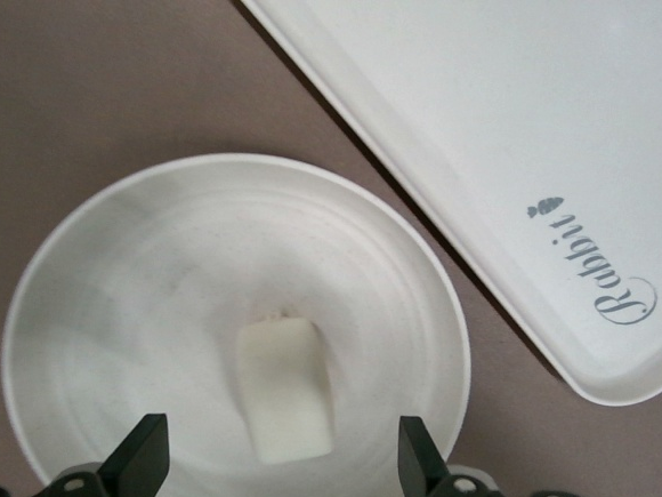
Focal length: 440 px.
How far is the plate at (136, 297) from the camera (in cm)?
18.5
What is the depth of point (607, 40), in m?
0.184
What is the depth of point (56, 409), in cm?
19.9
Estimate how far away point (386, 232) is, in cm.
18.8
